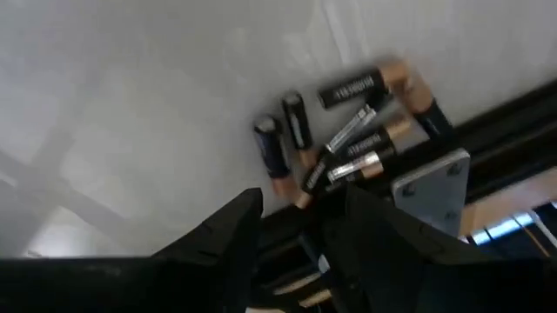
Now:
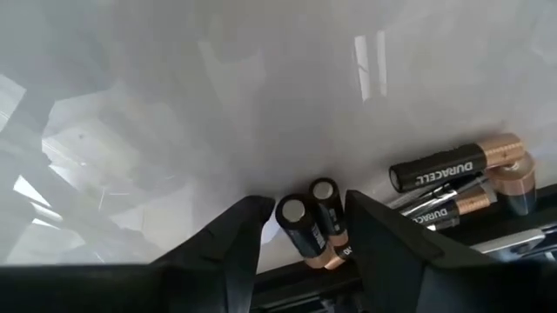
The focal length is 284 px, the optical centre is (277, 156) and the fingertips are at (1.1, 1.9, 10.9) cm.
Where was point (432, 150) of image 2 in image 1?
[348, 75]
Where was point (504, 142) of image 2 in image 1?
[398, 65]
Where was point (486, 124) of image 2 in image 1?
[387, 49]
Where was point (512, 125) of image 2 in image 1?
[404, 51]
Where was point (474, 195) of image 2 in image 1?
[398, 118]
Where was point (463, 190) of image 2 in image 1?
[385, 114]
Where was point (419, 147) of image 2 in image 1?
[337, 72]
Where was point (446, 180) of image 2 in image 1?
[363, 99]
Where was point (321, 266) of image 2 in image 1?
[293, 202]
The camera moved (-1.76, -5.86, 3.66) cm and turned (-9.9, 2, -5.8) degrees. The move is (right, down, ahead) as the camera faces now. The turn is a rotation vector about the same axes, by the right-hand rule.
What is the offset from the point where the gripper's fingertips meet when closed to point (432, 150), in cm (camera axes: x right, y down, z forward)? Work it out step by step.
In image 1: (348, 75)
Lens distortion: small
Corrected for the turn = (348, 75) rotated by (9.9, -2, 5.8) degrees = (353, 27)
Parallax in y = 27 − 150 = -123 px
Pixels from centre = 27 − 156 = -129 px
Depth = (focal length × move down − pixels from centre × move ahead) ÷ parallax = (284 × (-5.86) − (-129) × 3.66) ÷ (-123) = (-1664.24 − (-472.14)) ÷ (-123) = -1192.1 ÷ (-123) = 9.7 cm
Right of the camera = (x − centre x) × depth ÷ focal length = (432 − 277) × 9.7 ÷ 284 = 5.3 cm
Down from the camera = (y − centre y) × depth ÷ focal length = (150 − 156) × 9.7 ÷ 284 = -0.2 cm
From the fingertips = (right, down, depth) − fingertips = (5.3, -0.2, 9.7) − (1.1, 1.9, 10.9) = (4.2, -2.1, -1.2) cm
Between the fingers? no
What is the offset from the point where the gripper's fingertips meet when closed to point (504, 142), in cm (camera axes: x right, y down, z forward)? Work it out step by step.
In image 1: (398, 65)
Lens distortion: small
Corrected for the turn = (398, 65) rotated by (9.9, -2, 5.8) degrees = (406, 23)
Parallax in y = 23 − 142 = -119 px
Pixels from centre = 23 − 156 = -133 px
Depth = (focal length × move down − pixels from centre × move ahead) ÷ parallax = (284 × (-5.86) − (-133) × 3.66) ÷ (-119) = (-1664.24 − (-486.78)) ÷ (-119) = -1177.46 ÷ (-119) = 9.9 cm
Right of the camera = (x − centre x) × depth ÷ focal length = (504 − 277) × 9.9 ÷ 284 = 7.9 cm
Down from the camera = (y − centre y) × depth ÷ focal length = (142 − 156) × 9.9 ÷ 284 = -0.5 cm
From the fingertips = (right, down, depth) − fingertips = (7.9, -0.5, 9.9) − (1.1, 1.9, 10.9) = (6.8, -2.4, -1.0) cm
Between the fingers? no
